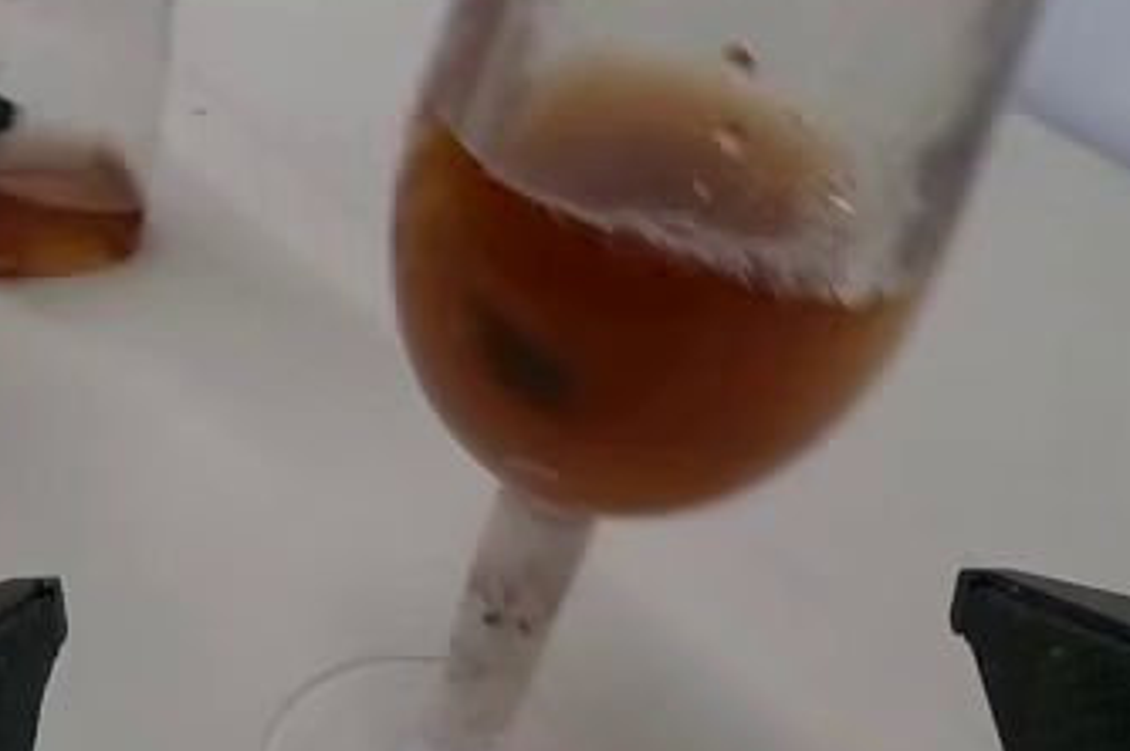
Planning a pinch grasp on the little reddish-brown drink at x=634, y=306: how wide is it? No need to be exact. Don't use digits.

two inches

